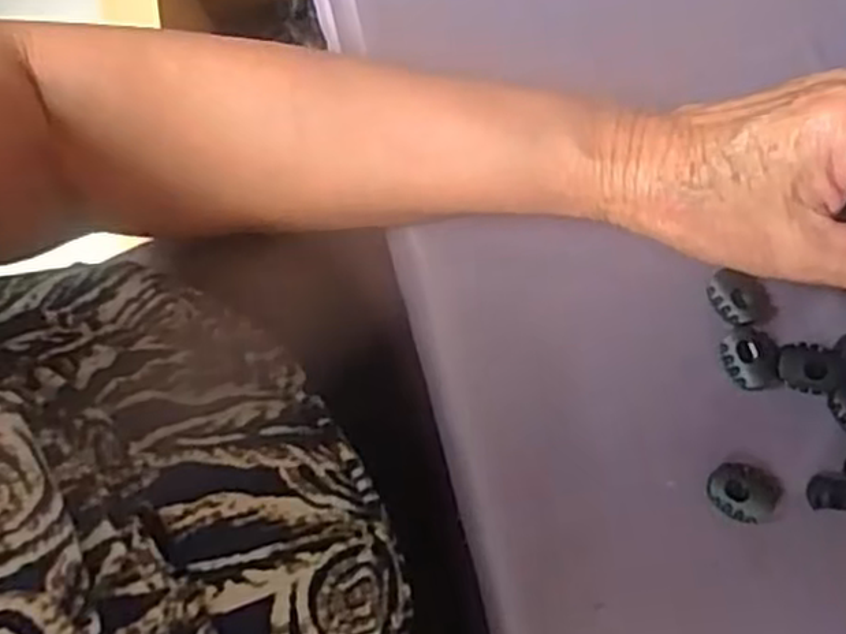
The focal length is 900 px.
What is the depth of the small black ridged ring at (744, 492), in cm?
30.5
